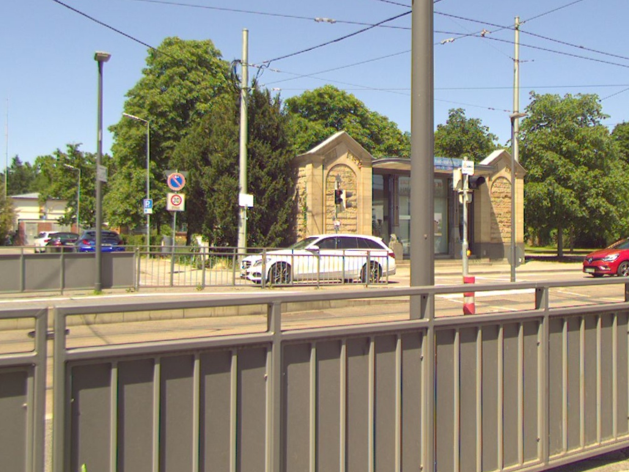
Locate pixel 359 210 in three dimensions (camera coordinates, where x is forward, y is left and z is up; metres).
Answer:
(25.07, -1.87, 1.02)

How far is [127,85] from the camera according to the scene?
40.9m

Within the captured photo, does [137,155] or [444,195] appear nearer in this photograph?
[444,195]

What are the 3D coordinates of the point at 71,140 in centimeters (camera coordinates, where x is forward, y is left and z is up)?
(5804, 2281, 871)

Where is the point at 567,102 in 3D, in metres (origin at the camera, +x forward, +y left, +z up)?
(33.07, -14.28, 7.24)

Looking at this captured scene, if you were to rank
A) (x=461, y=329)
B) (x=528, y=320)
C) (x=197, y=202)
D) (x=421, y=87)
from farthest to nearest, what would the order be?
1. (x=197, y=202)
2. (x=528, y=320)
3. (x=461, y=329)
4. (x=421, y=87)

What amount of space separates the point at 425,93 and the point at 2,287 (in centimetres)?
1127

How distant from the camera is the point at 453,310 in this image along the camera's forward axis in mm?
11222

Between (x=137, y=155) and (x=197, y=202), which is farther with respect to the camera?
(x=137, y=155)

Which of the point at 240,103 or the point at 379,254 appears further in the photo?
the point at 240,103

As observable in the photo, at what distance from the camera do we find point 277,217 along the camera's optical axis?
79.4 ft

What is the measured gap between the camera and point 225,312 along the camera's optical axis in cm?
1092

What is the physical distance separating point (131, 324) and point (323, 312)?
3413 millimetres

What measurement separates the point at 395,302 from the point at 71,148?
54007 millimetres

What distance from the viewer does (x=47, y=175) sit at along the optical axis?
61.9 metres

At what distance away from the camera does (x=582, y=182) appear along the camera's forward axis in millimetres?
31344

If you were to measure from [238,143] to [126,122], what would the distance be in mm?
18392

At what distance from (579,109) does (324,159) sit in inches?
704

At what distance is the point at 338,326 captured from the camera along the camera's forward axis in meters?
9.32

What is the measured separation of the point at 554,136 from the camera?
34.3 m

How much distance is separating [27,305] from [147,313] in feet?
5.88

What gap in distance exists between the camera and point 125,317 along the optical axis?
10167 millimetres

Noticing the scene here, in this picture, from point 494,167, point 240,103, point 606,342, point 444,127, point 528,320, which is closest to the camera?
point 606,342
